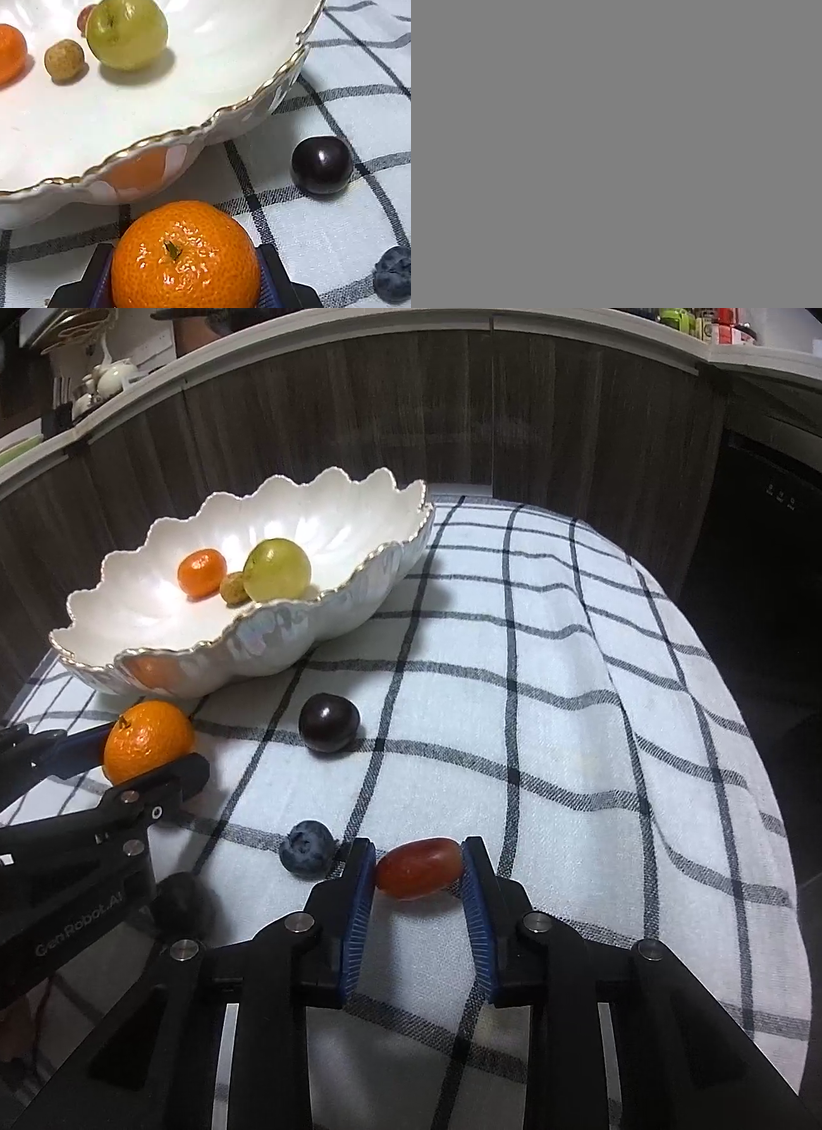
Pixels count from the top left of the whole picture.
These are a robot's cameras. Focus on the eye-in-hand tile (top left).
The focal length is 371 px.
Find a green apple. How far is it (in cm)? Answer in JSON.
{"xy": [127, 30], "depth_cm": 19.1}
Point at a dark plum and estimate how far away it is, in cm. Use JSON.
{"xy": [319, 165], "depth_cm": 15.4}
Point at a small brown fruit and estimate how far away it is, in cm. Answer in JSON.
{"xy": [64, 58], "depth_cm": 21.2}
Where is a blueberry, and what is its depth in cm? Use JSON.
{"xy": [398, 274], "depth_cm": 12.1}
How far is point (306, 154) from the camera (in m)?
0.158
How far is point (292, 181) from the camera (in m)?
0.170
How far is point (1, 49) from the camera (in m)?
0.213
